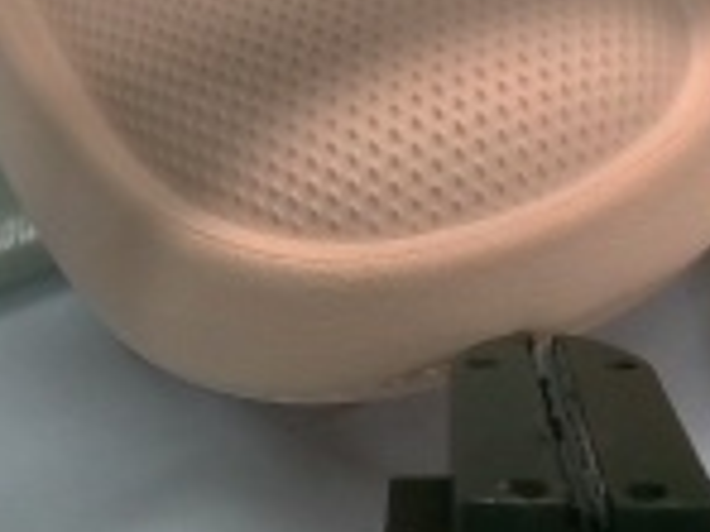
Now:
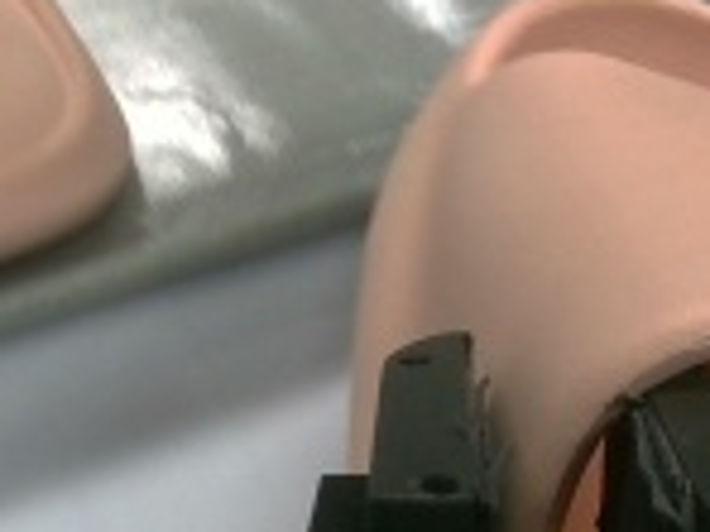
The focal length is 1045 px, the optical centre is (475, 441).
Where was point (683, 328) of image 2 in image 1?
moved
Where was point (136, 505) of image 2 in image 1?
hidden
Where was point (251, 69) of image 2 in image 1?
out of view
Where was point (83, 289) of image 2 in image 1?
hidden
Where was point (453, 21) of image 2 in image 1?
out of view
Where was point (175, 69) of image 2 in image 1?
out of view
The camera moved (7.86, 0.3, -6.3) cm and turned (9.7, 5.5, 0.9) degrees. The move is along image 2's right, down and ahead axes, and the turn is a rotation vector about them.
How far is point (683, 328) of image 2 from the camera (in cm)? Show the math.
In image 1: it moved, so can't triangulate
Depth ≈ 9.6 cm
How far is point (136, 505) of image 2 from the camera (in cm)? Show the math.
In image 1: hidden, so can't triangulate
Depth ≈ 20.5 cm
